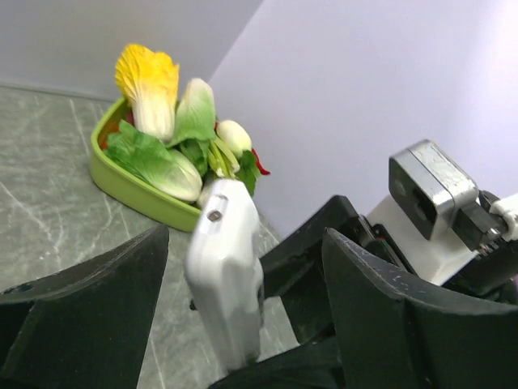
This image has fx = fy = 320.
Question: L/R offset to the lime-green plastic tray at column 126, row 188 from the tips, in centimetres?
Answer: Close to 21 cm left.

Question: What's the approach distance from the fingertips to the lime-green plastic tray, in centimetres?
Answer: Approximately 25 cm.

